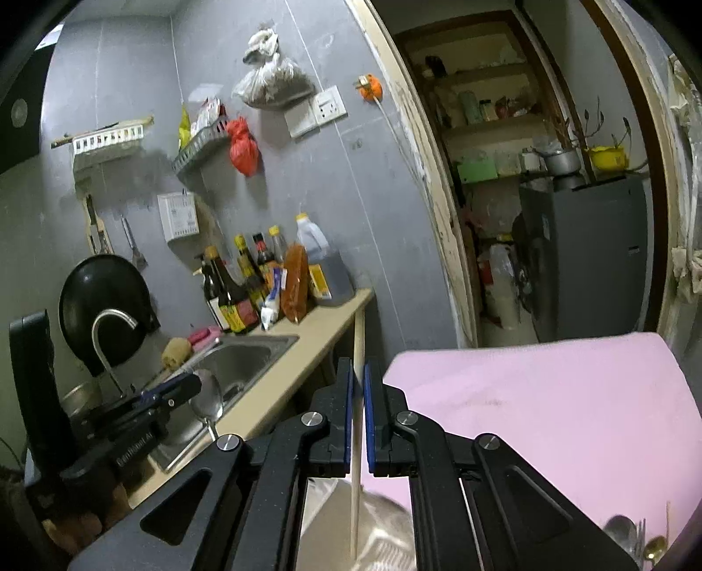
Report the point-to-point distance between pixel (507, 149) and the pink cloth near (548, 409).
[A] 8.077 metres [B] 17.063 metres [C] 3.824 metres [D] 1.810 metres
D
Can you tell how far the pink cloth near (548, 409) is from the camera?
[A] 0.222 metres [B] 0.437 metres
A
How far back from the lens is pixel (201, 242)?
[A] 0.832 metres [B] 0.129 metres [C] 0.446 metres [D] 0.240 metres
A
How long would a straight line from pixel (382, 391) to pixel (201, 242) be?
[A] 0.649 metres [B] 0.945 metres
B
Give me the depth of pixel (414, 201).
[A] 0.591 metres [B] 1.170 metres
A
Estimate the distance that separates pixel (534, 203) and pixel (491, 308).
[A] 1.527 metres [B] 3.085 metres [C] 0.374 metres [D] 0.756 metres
D
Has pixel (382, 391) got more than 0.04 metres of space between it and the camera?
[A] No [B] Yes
B
